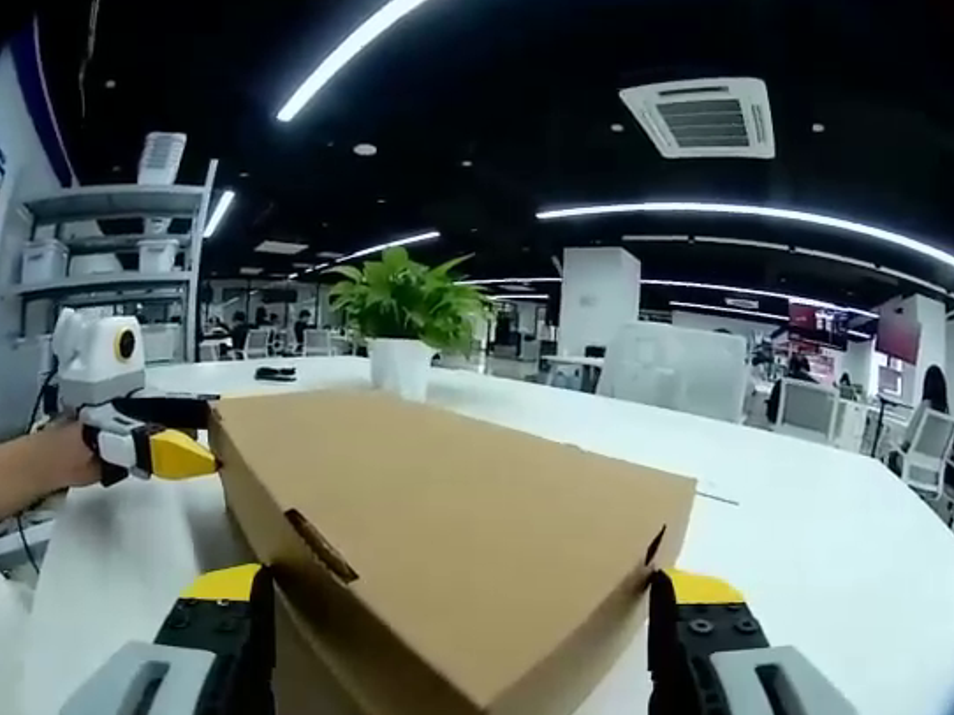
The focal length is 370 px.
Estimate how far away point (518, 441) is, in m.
0.183
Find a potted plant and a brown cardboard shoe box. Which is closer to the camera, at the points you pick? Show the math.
Potted plant: at (402, 303), depth ~ 74.8 cm
Brown cardboard shoe box: at (460, 559), depth ~ 8.7 cm
Depths: 8.7 < 74.8
Answer: brown cardboard shoe box
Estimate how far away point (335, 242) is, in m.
5.254
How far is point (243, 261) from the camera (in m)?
5.001
